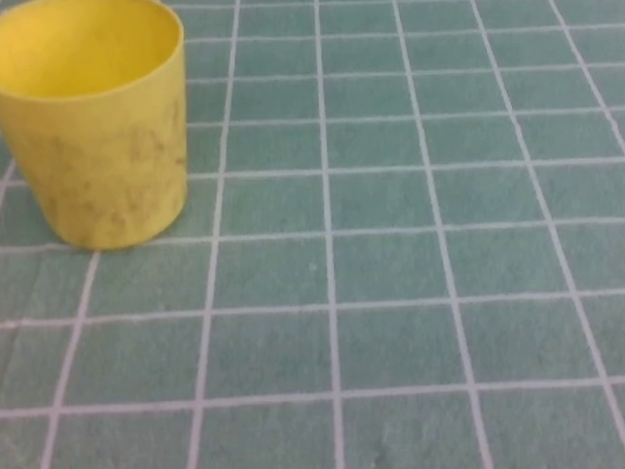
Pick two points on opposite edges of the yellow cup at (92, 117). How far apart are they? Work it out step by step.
Real span: about 7.1 cm
Endpoints: (14, 156), (185, 71)
Span in pixels = sqrt((185 - 14)^2 + (156 - 71)^2) = 191 px
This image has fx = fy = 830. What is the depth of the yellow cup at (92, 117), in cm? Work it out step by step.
Depth = focal length * real span / span in pixels = 830 * 7.1 / 191 = 30.9 cm
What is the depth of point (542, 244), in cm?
36.6
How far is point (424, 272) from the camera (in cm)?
35.1
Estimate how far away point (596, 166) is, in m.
0.41
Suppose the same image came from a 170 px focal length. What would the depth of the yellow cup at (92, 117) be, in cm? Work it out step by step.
Depth = focal length * real span / span in pixels = 170 * 7.1 / 191 = 6.3 cm
